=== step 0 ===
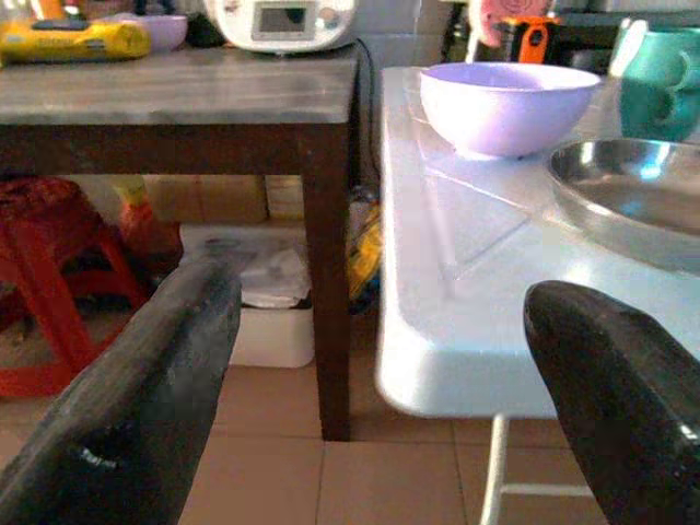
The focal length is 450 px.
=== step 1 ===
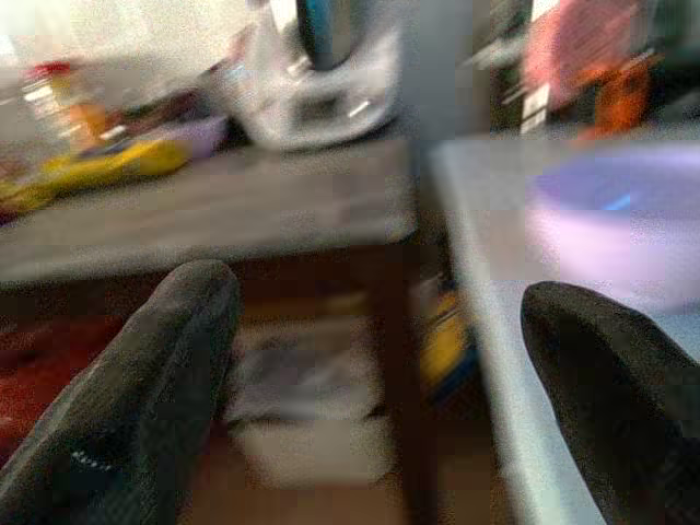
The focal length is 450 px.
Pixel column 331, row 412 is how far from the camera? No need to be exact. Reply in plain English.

84 cm.

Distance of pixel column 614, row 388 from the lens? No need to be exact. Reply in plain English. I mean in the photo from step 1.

I'd estimate 7 cm.

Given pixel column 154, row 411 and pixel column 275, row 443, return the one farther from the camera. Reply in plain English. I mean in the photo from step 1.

That would be pixel column 275, row 443.

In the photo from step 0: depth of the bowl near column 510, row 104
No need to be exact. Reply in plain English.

That's 31 cm.

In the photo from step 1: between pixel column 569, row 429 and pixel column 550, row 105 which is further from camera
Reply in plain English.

Pixel column 550, row 105 is farther.

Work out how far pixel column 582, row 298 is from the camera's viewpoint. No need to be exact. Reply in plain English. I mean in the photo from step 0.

It's roughly 9 cm from the lens.

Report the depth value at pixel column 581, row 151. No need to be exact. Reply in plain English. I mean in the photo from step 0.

Somewhere near 31 cm.

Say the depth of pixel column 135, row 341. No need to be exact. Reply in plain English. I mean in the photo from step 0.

Somewhere near 7 cm.

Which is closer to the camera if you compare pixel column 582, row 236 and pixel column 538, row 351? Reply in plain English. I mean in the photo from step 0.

That's pixel column 538, row 351.

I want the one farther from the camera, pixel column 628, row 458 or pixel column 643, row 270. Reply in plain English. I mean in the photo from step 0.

Looks like pixel column 643, row 270.

